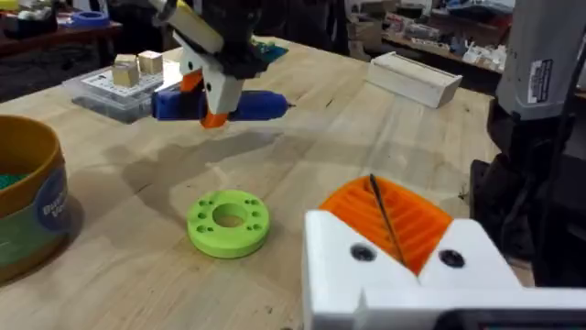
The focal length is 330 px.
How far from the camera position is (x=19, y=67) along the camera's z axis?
7.669 ft

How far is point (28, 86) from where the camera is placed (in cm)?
213.7

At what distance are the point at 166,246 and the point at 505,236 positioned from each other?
1.286 feet

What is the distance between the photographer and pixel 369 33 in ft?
5.81

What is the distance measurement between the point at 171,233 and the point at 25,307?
0.13 metres

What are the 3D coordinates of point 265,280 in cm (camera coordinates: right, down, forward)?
(-2.4, 10.9, 32.3)

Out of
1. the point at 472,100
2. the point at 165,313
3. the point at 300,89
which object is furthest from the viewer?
the point at 472,100

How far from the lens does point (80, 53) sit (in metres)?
2.65

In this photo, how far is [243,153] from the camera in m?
0.49

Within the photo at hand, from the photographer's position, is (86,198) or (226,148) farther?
(226,148)

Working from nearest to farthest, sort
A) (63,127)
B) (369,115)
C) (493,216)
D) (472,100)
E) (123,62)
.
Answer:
(493,216) < (63,127) < (123,62) < (369,115) < (472,100)

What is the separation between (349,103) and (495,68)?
4.646 feet

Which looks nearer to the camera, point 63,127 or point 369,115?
point 63,127

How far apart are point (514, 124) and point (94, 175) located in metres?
0.50

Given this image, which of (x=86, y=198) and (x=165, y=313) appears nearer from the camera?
(x=165, y=313)

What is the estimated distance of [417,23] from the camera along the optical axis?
1903mm

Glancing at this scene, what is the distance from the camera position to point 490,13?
179.3 centimetres

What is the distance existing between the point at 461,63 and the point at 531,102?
1708mm

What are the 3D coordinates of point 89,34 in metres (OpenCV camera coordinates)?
(-0.767, -0.511, 1.271)

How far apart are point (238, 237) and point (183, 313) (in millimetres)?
83

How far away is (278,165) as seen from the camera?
479mm

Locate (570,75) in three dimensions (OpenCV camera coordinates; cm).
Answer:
(28.4, -9.4, 33.8)

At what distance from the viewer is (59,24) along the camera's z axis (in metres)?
1.26
